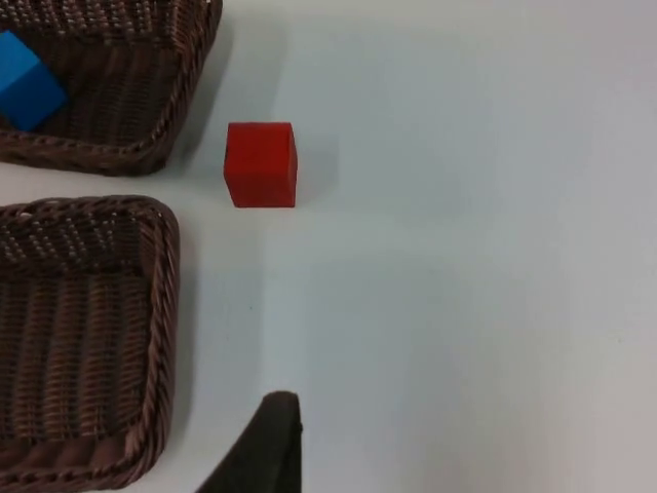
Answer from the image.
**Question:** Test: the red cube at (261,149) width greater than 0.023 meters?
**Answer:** Yes

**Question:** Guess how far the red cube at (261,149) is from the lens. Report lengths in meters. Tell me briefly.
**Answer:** Somewhere near 0.472 meters.

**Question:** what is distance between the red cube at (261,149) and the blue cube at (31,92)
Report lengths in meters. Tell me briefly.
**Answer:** Estimated: 0.201 meters.

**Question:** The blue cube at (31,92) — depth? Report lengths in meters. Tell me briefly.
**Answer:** 0.512 meters, roughly.

